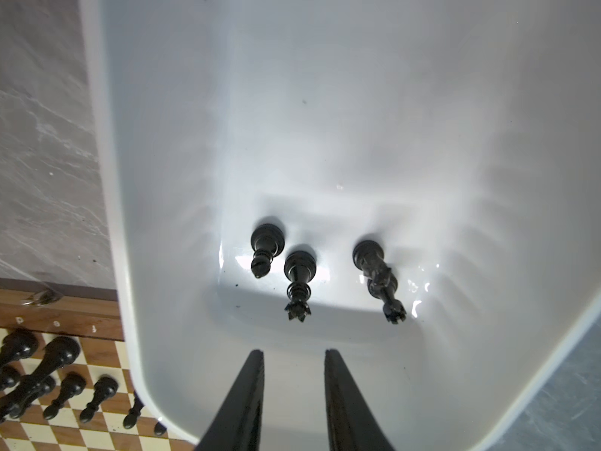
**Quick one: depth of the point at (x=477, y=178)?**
5.3in

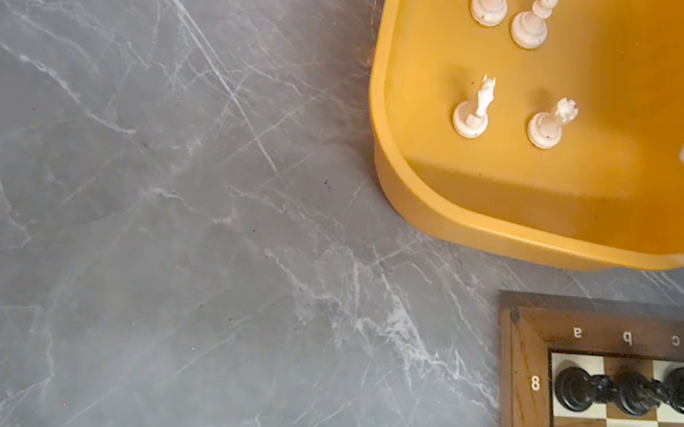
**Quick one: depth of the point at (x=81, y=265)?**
9.8in

